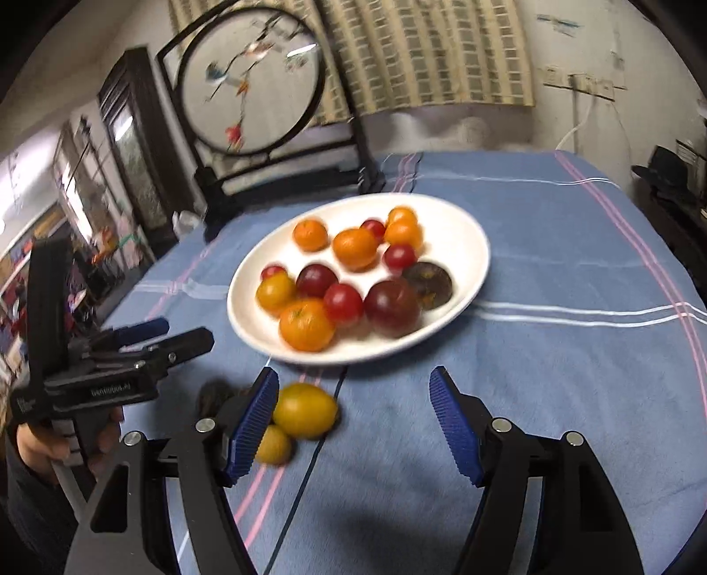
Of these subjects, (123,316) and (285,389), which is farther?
(123,316)

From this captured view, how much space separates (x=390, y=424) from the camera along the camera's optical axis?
0.158 metres

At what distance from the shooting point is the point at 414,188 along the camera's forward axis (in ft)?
1.374

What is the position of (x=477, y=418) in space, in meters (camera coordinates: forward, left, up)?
(0.078, -0.041, -0.039)

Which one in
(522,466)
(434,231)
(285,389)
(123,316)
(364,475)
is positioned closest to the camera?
(522,466)

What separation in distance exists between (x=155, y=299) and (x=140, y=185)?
1513 millimetres

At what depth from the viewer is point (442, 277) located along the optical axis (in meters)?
0.207

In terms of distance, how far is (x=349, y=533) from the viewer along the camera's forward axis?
0.364ft

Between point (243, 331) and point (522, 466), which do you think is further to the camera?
point (243, 331)

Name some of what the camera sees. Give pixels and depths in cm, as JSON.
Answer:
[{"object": "blue cloth", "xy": [553, 363], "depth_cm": 15.2}, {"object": "round screen", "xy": [252, 84], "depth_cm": 32.2}, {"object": "yellow fruit", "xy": [305, 410], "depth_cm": 15.1}]

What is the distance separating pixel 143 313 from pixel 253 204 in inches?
11.66

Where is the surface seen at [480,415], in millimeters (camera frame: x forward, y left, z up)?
(79, -42, -39)

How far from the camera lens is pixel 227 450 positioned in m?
0.065

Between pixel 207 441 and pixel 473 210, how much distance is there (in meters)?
0.368

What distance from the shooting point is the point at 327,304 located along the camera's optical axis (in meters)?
0.189

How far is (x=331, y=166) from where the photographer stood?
1.360ft

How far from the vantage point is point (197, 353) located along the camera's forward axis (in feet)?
0.509

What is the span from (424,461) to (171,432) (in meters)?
0.214
